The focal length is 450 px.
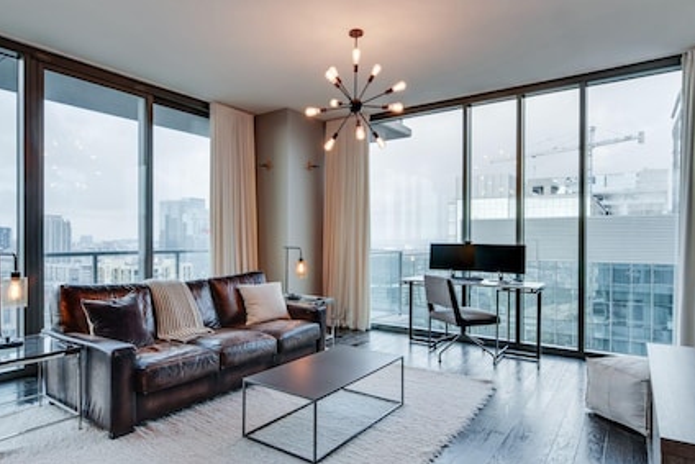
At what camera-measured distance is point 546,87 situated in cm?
479

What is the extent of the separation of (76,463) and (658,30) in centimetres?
493

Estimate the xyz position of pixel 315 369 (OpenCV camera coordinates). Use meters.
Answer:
(-0.22, 0.91, 2.91)

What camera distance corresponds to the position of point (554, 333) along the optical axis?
4.80 meters

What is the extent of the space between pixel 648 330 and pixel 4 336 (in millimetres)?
5376

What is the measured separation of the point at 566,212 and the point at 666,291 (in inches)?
43.8

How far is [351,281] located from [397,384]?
7.81 feet

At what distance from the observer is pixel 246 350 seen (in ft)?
11.2

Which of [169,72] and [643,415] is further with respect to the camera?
[169,72]

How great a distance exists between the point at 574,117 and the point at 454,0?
229 centimetres

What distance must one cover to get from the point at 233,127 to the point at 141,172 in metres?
1.33

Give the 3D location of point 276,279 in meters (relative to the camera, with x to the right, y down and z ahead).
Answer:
(-0.92, 0.61, 5.66)

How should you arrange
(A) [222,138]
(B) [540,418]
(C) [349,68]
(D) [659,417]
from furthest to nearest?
1. (A) [222,138]
2. (C) [349,68]
3. (B) [540,418]
4. (D) [659,417]

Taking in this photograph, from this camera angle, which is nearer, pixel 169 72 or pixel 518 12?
pixel 518 12

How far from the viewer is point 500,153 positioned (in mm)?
5096

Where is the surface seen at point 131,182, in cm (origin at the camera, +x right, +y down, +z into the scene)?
(-227, -51, 461)

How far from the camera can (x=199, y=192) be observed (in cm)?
529

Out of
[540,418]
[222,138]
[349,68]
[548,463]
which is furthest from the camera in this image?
[222,138]

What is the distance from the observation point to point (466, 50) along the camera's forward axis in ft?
13.0

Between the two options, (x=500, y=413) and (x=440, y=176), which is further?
(x=440, y=176)

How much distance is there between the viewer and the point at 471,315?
178 inches

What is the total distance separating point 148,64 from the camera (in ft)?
13.7

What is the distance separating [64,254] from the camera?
412 cm
